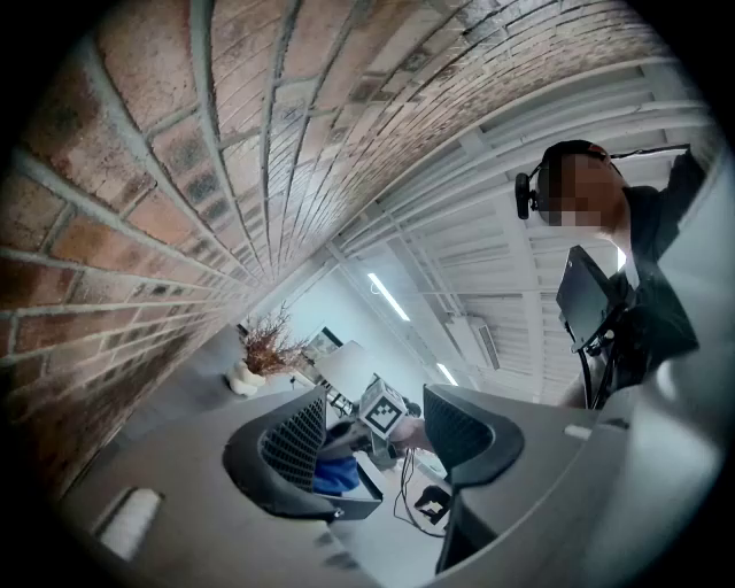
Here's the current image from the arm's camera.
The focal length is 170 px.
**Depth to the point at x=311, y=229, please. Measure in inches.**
Roughly 37.8 inches.

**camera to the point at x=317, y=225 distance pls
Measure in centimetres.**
Its depth is about 98.8 centimetres.

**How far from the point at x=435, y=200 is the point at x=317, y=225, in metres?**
Around 1.100 metres.

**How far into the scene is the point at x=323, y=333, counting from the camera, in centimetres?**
About 379.3 centimetres.

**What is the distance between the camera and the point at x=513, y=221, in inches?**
About 49.1 inches from the camera.

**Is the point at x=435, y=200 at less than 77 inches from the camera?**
Yes

